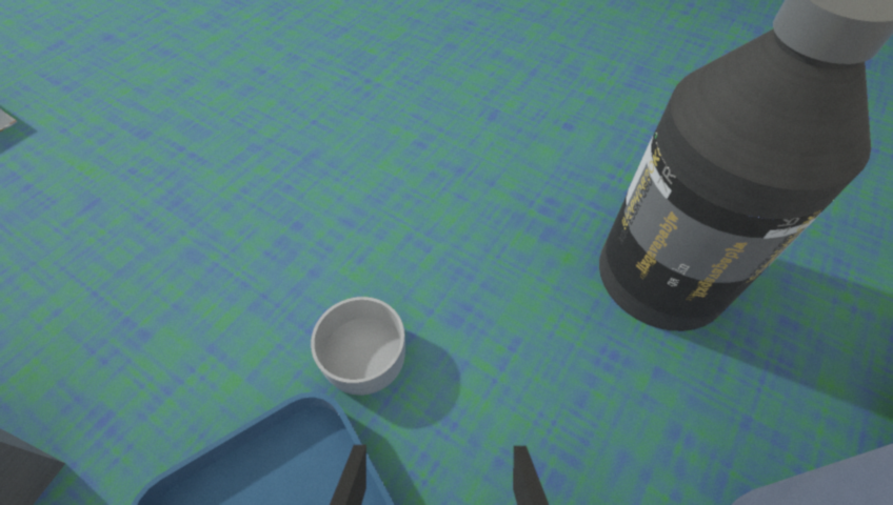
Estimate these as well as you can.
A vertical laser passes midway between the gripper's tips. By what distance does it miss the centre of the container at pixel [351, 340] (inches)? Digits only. 3
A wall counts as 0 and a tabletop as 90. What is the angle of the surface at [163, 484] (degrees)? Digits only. 2
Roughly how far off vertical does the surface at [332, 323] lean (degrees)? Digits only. 3
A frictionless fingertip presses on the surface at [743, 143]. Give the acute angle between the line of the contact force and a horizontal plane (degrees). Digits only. 35
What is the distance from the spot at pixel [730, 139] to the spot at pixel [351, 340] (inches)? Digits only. 7
